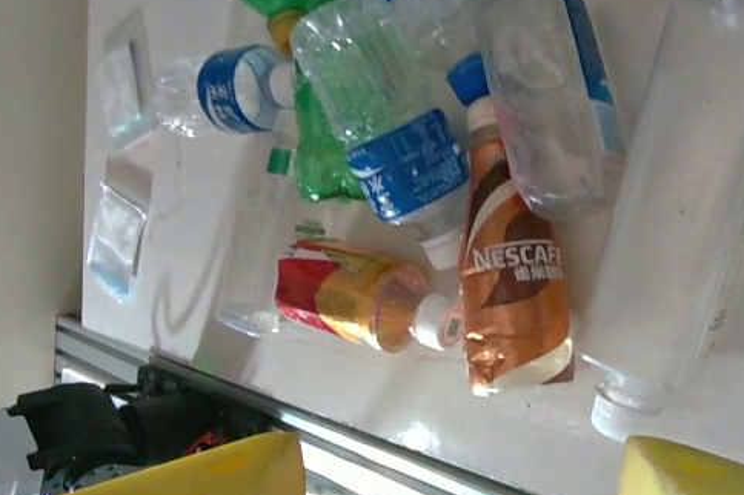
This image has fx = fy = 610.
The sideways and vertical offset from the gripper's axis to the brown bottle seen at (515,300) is 1.1 inches right and 3.5 inches down.
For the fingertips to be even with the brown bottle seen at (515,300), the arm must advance 7.6 inches.
